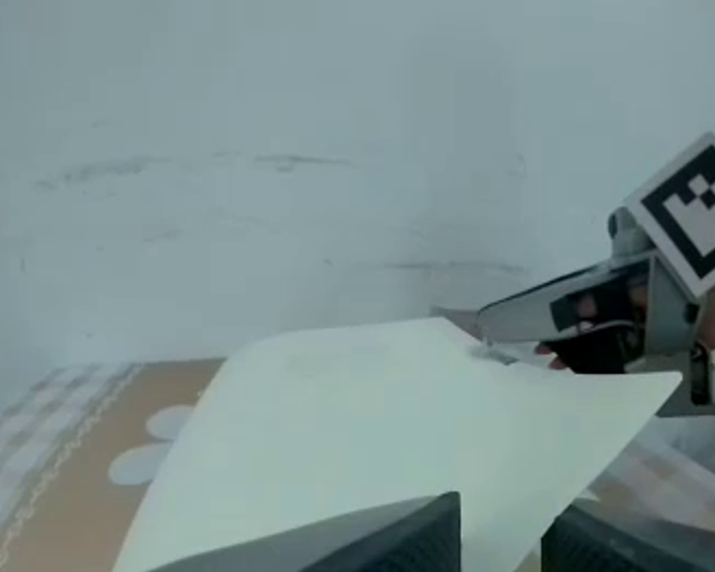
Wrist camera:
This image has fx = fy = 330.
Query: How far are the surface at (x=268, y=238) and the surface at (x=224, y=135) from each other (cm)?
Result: 16.1 centimeters
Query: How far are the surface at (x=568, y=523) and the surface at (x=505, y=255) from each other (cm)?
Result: 55.4 centimeters
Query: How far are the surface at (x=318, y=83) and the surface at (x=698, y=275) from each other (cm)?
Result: 53.7 centimeters
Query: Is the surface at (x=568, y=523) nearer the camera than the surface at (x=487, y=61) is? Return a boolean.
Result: true
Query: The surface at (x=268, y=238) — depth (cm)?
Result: 51.9 centimeters
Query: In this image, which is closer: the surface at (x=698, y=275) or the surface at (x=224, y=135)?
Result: the surface at (x=698, y=275)
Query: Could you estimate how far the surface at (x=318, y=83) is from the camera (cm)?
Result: 49.2 centimeters
